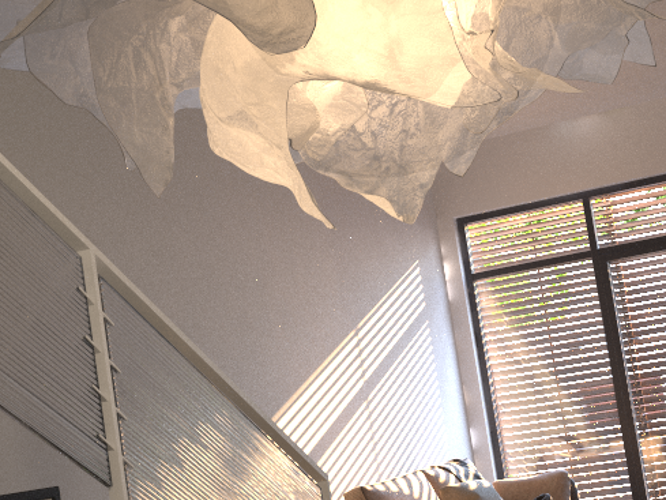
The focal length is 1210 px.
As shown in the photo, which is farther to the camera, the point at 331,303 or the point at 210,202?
the point at 331,303

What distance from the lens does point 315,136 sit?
1679 mm

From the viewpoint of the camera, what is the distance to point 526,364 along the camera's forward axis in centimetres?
1006

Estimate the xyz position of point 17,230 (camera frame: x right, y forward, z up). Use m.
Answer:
(-0.88, 3.47, 0.05)

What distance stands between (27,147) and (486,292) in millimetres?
5709

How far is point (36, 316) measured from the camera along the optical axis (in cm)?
347

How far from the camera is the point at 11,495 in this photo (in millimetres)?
3276

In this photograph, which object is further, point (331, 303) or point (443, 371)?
point (443, 371)

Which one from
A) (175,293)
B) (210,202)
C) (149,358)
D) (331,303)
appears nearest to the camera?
(149,358)

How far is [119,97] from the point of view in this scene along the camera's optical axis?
153cm

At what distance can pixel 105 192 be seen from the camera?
5.70m

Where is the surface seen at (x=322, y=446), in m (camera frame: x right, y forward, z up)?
(-0.07, 7.29, -1.19)

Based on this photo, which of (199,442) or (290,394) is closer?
(199,442)

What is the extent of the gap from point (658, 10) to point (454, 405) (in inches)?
153

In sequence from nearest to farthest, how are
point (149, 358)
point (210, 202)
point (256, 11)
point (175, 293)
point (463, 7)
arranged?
1. point (256, 11)
2. point (463, 7)
3. point (149, 358)
4. point (175, 293)
5. point (210, 202)

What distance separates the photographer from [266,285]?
704 cm

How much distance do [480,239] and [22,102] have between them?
5688 millimetres

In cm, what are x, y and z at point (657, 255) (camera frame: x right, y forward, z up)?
(265, 971, -4)

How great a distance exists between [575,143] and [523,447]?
257 centimetres

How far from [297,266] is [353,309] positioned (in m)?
0.83

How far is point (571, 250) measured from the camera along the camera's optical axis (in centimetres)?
1000

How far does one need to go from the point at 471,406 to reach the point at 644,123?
8.97 ft

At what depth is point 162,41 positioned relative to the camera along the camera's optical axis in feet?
5.21
